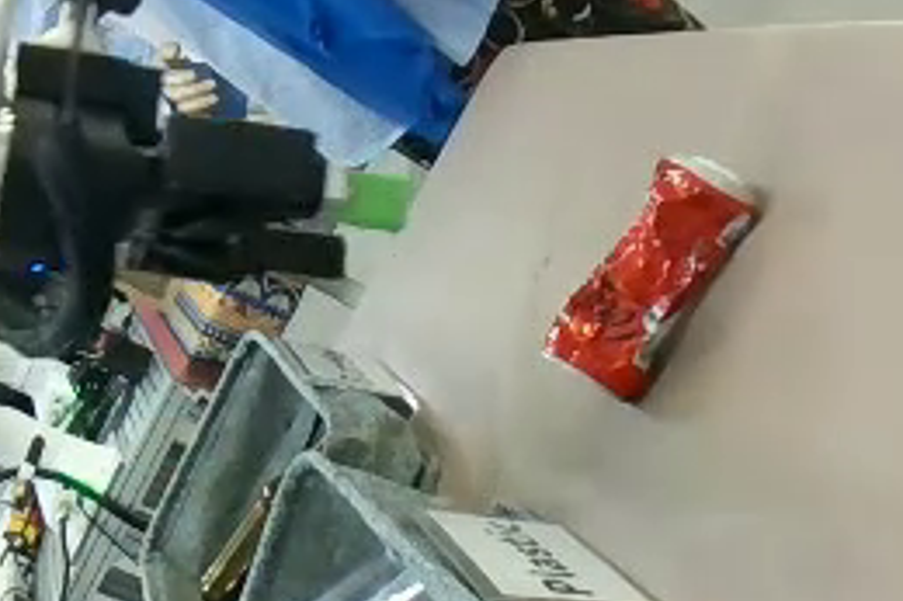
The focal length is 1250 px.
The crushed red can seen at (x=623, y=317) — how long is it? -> 4.7 inches
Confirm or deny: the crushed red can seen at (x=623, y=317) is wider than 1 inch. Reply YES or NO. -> YES
